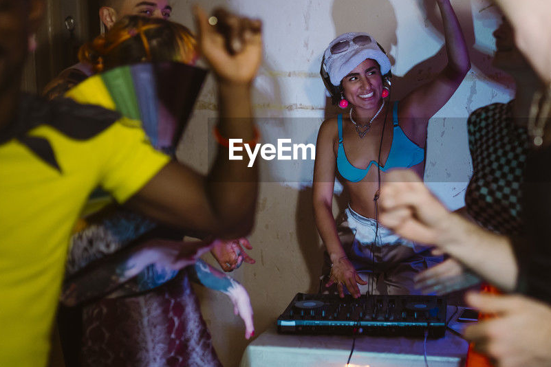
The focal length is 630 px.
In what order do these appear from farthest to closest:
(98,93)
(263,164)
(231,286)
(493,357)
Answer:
(263,164) > (231,286) > (98,93) > (493,357)

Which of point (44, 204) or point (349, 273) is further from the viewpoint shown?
point (349, 273)

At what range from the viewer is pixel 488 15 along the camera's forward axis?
3.16 meters

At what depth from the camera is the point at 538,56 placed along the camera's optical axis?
104cm

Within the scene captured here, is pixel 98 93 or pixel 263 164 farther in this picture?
pixel 263 164

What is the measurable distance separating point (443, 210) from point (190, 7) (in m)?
3.14

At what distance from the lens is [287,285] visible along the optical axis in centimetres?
391

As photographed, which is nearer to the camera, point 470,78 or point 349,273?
point 349,273

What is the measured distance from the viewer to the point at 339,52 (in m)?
2.93

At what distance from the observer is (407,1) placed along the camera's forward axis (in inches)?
132

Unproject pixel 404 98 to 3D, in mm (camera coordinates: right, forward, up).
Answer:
(652, 3136, 431)

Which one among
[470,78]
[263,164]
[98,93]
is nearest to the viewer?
[98,93]

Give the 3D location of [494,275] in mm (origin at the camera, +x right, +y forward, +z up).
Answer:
(427, 1203, -181)

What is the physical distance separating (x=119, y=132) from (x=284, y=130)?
8.27 feet

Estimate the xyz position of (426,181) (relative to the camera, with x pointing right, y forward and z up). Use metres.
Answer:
(0.85, 3.47, 0.01)

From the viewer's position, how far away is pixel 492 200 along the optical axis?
5.97 ft

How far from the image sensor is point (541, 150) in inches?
40.4

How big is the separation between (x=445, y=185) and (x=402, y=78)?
25.5 inches

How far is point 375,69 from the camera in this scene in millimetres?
2952

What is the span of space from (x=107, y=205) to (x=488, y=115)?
1.17m

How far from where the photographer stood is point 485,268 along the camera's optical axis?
1.20 meters

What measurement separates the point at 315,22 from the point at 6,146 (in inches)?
104

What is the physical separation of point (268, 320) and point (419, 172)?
154 cm
